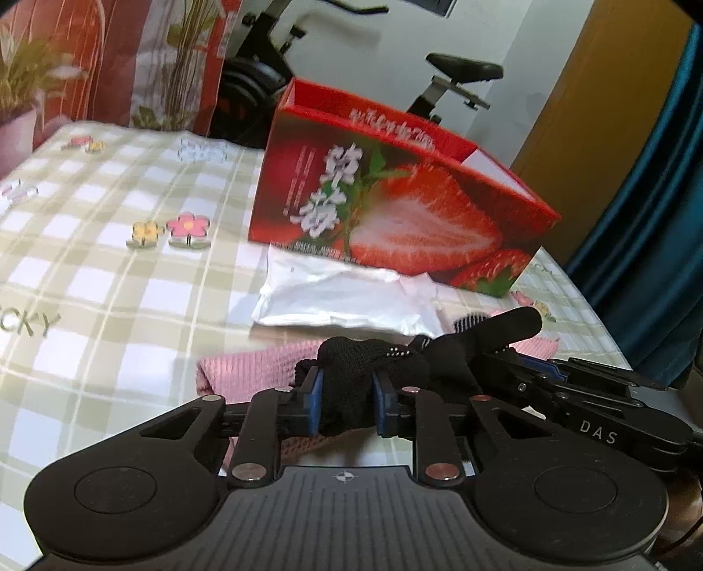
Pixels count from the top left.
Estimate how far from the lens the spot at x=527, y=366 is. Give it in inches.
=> about 7.3in
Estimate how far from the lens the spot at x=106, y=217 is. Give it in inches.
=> about 9.6in
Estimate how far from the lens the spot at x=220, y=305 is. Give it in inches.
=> about 9.0in
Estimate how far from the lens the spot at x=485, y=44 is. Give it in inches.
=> about 36.0in
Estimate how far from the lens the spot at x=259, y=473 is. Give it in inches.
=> about 2.3in
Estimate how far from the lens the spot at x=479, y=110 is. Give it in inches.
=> about 43.1in
